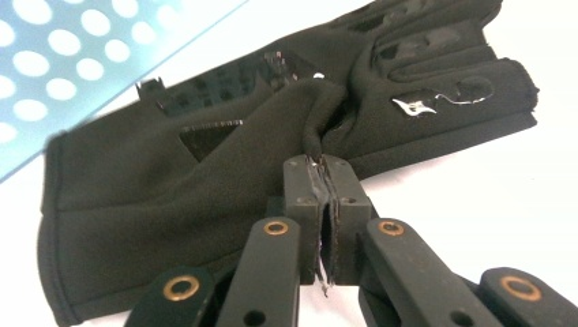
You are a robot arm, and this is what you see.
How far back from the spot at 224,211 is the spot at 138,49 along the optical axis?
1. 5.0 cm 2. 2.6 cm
1
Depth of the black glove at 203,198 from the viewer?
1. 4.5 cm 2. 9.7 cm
2
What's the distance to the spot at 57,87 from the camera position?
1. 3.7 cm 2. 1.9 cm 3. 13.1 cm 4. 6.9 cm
3
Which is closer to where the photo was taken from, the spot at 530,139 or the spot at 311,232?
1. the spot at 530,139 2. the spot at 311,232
2
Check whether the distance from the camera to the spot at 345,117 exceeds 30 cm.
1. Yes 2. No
2
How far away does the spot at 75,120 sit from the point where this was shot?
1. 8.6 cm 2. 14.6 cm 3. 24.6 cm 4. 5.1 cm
2
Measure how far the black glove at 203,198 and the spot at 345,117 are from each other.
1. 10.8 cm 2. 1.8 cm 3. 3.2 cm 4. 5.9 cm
4
